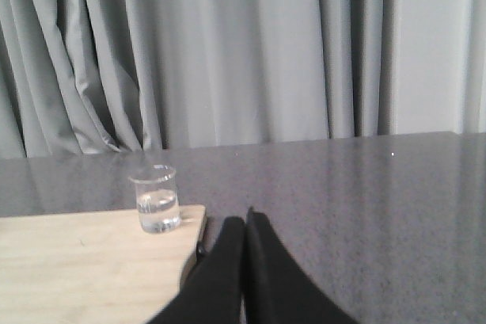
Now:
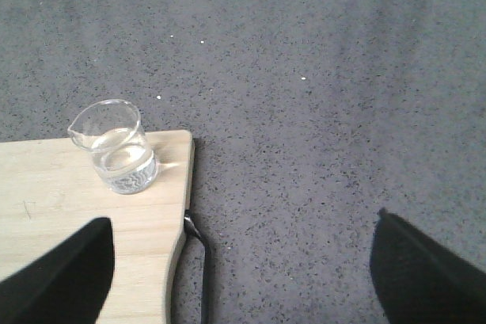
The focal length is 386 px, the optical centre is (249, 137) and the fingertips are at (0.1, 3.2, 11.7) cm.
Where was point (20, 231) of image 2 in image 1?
[75, 252]
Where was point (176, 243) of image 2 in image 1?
[190, 255]
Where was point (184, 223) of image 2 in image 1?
[197, 247]
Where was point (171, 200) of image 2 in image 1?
[188, 235]
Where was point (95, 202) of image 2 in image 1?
[132, 238]
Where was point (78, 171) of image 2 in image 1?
[122, 225]
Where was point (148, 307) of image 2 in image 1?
[166, 282]
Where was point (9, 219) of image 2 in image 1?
[68, 247]
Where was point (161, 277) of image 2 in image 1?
[178, 269]
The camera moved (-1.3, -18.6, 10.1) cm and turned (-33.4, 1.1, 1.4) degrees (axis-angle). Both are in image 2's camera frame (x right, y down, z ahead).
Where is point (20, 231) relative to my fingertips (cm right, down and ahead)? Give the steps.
Same point in image 1: (75, 252)
Lens distortion: small
Without the rotation = (75, 252) rotated by (33.4, -1.1, -1.4) degrees = (66, 25)
Shift in y = 25 − 231 = -206 px
Pixels from centre = 25 − 137 = -112 px
Depth = (focal length × move down − pixels from centre × move ahead) / shift = (386 × (-18.6) − (-112) × 10.1) / (-206) = (-7179.6 − (-1131.2)) / (-206) = -6048.4 / (-206) = 29.4 cm
Right of the camera ≈ -17.1 cm
Down from the camera ≈ 7.1 cm
From the fingertips = (right, down, depth) − fingertips = (-17.1, 7.1, 29.4) − (0.1, 3.2, 11.7) = (-17.2, 3.9, 17.7) cm
Would closing now pinch that exact spot? no
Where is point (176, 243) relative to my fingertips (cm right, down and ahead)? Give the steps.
Same point in image 1: (190, 255)
Lens distortion: small
Without the rotation = (190, 255) rotated by (33.4, -1.1, -1.4) degrees = (183, 25)
Shift in y = 25 − 243 = -218 px
Pixels from centre = 25 − 137 = -112 px
Depth = (focal length × move down − pixels from centre × move ahead) / shift = (386 × (-18.6) − (-112) × 10.1) / (-218) = (-7179.6 − (-1131.2)) / (-218) = -6048.4 / (-218) = 27.7 cm
Right of the camera = (x − centre x) × depth / focal length = (176 − 249) × 27.7 / 386 = -5.2 cm
Down from the camera = (y − centre y) × depth / focal length = (243 − 137) × 27.7 / 386 = 7.6 cm
From the fingertips = (right, down, depth) − fingertips = (-5.2, 7.6, 27.7) − (0.1, 3.2, 11.7) = (-5.3, 4.4, 16.0) cm
Would closing now pinch that exact spot? no
